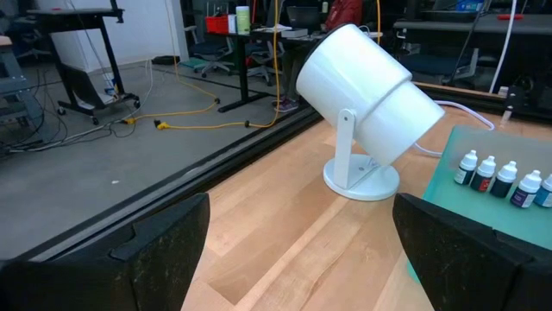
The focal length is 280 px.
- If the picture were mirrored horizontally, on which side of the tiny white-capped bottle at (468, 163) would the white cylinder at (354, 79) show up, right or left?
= right
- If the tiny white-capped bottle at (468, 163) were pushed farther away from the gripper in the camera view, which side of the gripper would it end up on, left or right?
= right
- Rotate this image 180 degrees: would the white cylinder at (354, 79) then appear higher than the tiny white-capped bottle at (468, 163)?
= no
